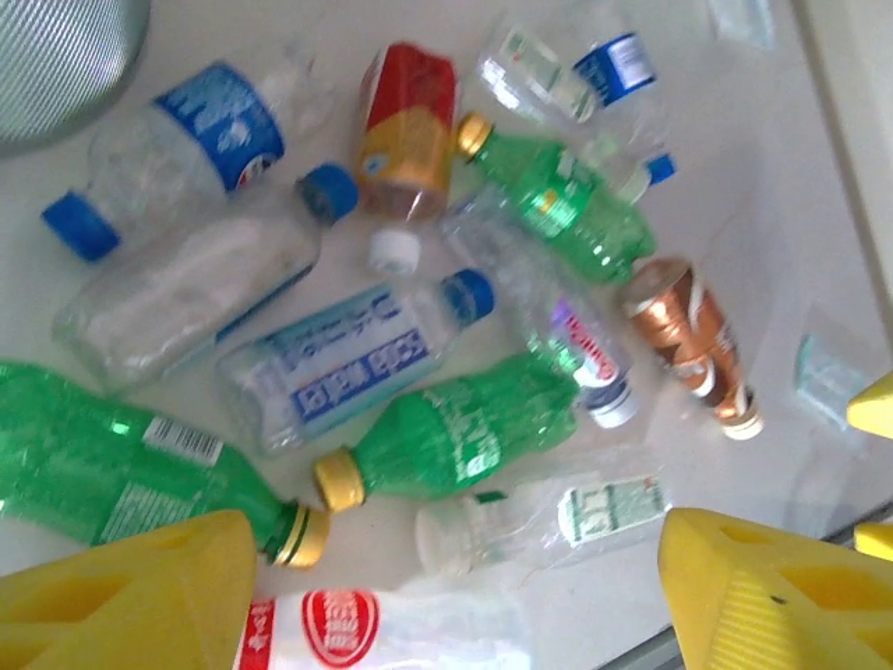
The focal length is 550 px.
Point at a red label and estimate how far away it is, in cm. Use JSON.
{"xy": [366, 630], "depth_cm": 25.5}
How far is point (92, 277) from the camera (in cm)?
27.1
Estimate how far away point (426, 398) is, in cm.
29.3
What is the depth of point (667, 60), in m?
0.527
